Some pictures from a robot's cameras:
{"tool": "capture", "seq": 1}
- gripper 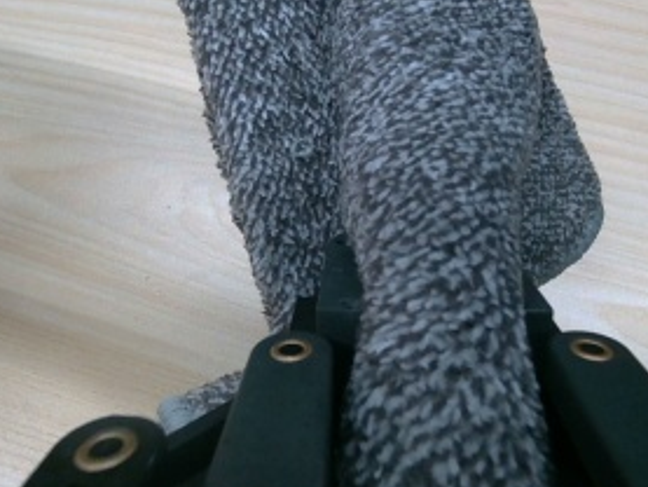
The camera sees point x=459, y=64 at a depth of 8.7 centimeters.
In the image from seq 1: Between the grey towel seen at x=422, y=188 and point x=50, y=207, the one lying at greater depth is point x=50, y=207.
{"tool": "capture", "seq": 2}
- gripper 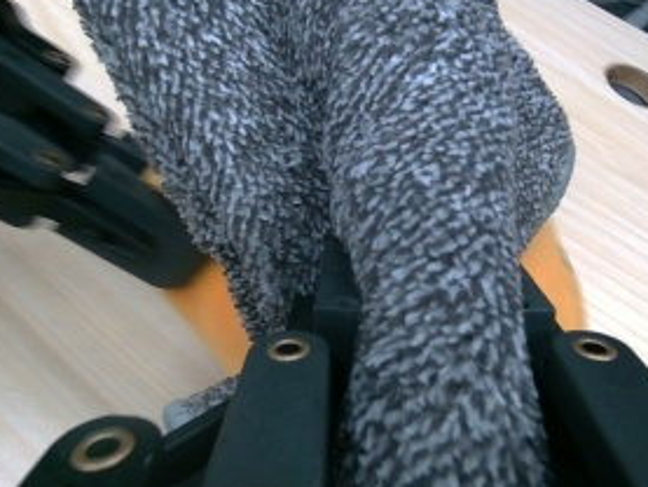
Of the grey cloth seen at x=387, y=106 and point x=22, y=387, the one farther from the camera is point x=22, y=387.
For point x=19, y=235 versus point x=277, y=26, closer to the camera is point x=277, y=26.
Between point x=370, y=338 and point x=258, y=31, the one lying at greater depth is point x=258, y=31.
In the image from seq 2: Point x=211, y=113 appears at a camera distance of 9.7 centimeters.
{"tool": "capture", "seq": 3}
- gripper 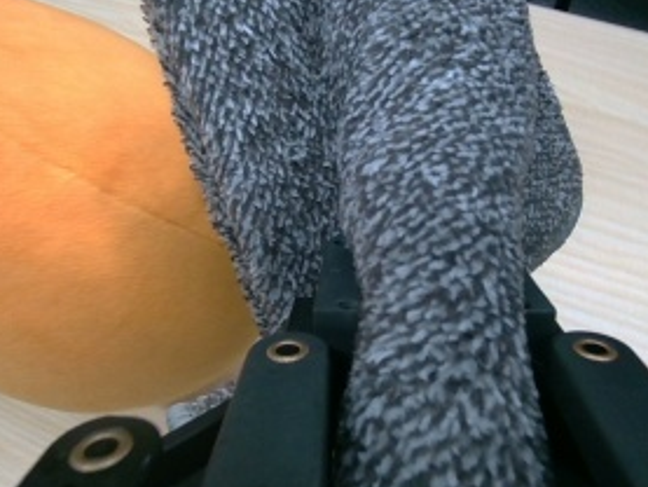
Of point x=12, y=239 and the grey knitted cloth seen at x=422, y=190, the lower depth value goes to the grey knitted cloth seen at x=422, y=190.
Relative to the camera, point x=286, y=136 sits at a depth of 10.2 centimeters.
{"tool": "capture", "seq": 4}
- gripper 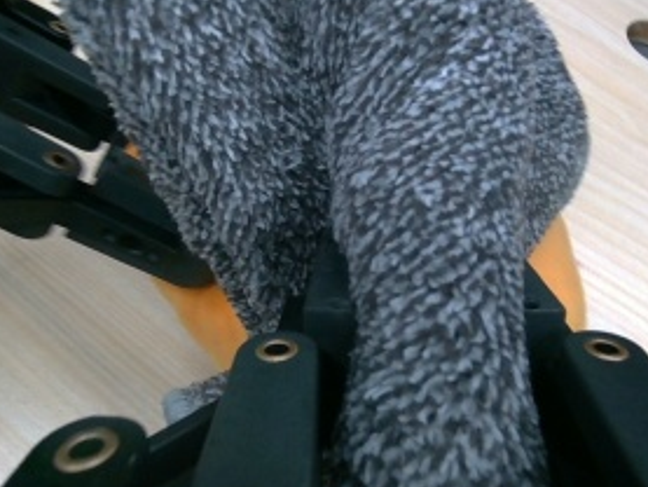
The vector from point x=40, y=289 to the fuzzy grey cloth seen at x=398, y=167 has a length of 18.3 centimeters.
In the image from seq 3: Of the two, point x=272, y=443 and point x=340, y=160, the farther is point x=340, y=160.
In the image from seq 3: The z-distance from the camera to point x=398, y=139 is 8.4 centimeters.
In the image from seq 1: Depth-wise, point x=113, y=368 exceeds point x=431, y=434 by 12.3 centimeters.
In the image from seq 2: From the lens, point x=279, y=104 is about 10.0 centimeters away.
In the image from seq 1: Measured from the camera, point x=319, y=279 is 9.8 centimeters away.
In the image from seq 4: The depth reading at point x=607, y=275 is 23.8 centimeters.
